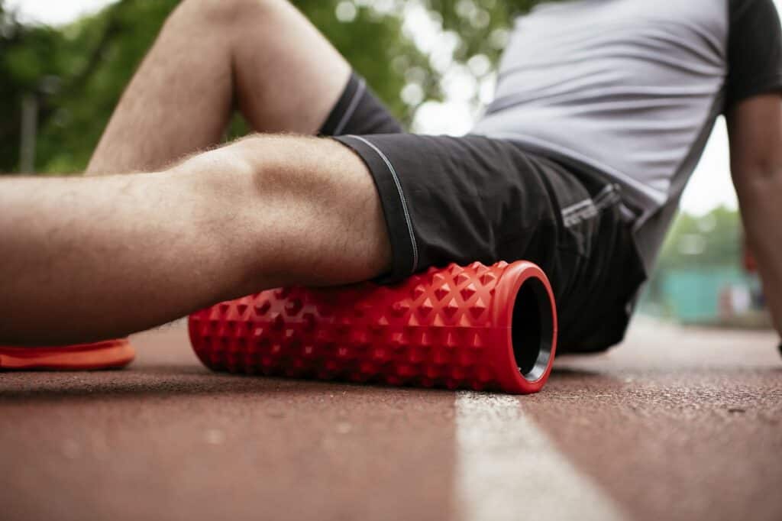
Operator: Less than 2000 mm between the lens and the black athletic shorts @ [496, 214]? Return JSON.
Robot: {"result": true}
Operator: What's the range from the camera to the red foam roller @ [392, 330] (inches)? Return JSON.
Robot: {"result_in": 37.8}
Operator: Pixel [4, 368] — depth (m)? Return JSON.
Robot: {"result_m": 1.023}
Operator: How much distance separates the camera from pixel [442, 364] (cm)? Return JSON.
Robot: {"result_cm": 94.6}
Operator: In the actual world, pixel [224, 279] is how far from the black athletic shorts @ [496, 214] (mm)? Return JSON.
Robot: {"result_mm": 267}
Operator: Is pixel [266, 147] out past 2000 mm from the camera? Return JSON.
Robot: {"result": false}
